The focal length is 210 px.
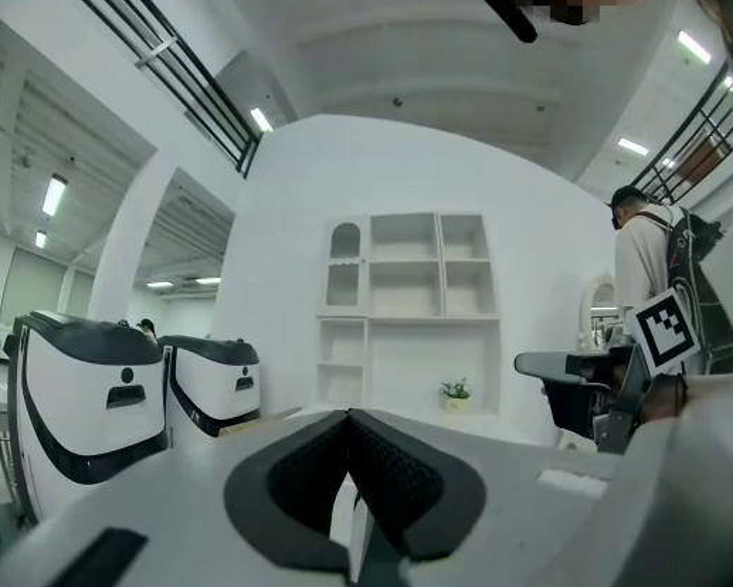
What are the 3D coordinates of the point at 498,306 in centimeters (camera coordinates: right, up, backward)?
(70.5, -6.8, -105.9)

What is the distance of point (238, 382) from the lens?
1011 millimetres

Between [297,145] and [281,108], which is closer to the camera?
[297,145]

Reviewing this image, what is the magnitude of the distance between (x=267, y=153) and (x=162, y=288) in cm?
498.9

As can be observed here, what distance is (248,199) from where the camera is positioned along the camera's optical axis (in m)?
1.991

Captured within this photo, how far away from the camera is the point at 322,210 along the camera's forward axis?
172.1 centimetres

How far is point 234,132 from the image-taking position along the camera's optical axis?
2.023m

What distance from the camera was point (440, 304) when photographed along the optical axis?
1.134m

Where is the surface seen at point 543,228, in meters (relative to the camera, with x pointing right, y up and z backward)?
(1.334, 0.488, -1.347)

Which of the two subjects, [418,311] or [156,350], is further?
[418,311]

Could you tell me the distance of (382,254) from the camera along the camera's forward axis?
4.958 ft

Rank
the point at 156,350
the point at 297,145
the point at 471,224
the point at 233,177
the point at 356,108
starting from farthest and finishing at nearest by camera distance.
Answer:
the point at 356,108 → the point at 297,145 → the point at 233,177 → the point at 471,224 → the point at 156,350

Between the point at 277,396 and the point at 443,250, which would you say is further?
the point at 277,396

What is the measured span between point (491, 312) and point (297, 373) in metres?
1.285

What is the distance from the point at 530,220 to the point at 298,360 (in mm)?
1998

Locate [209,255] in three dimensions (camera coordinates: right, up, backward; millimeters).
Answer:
(-2916, 726, -3380)

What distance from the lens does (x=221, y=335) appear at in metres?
1.586

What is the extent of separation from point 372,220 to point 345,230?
0.192 metres

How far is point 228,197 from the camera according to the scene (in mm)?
1846

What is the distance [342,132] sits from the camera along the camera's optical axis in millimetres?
2011

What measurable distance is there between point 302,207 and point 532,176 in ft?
6.671

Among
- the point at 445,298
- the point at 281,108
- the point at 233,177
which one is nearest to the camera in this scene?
the point at 445,298

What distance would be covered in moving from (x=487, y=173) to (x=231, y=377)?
7.636ft
